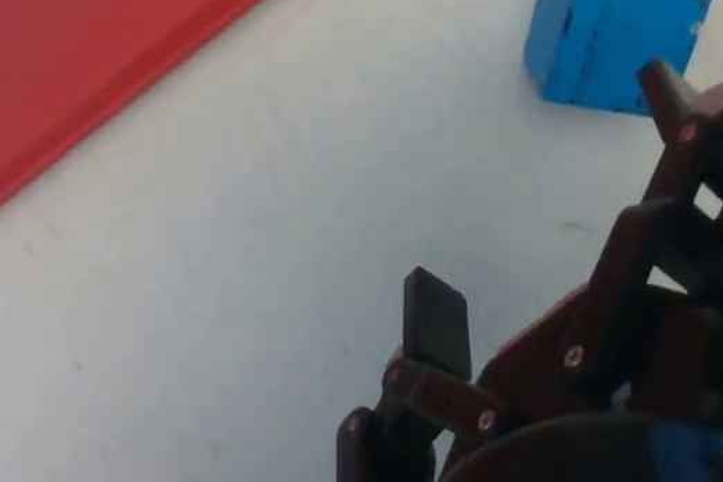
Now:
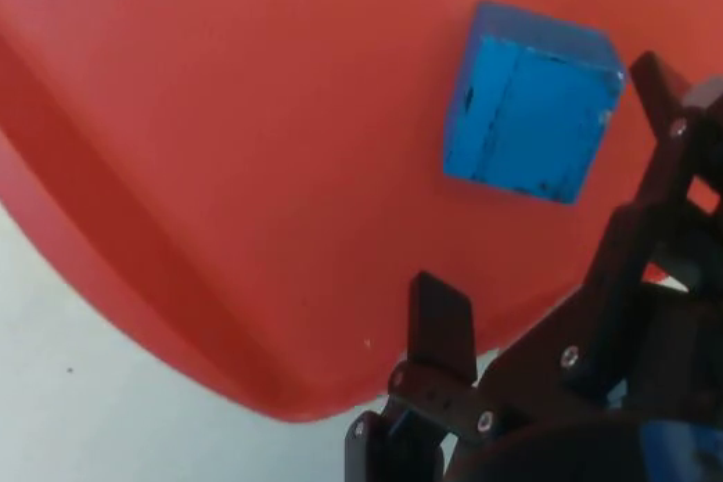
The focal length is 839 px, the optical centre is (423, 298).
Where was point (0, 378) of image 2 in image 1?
out of view
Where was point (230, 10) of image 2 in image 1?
out of view
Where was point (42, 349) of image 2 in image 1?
out of view
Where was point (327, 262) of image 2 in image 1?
out of view
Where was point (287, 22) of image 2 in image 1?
out of view
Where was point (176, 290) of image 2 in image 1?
out of view
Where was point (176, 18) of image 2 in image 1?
out of view
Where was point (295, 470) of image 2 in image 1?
out of view
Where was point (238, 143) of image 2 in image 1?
out of view
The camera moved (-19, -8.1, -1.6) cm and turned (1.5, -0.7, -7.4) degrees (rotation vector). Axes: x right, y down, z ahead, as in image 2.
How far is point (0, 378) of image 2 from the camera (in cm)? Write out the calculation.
Match in image 1: out of view, so can't triangulate
Estimated depth: about 42.3 cm
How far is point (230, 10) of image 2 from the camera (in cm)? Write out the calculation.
Match in image 1: out of view, so can't triangulate
Estimated depth: about 31.1 cm
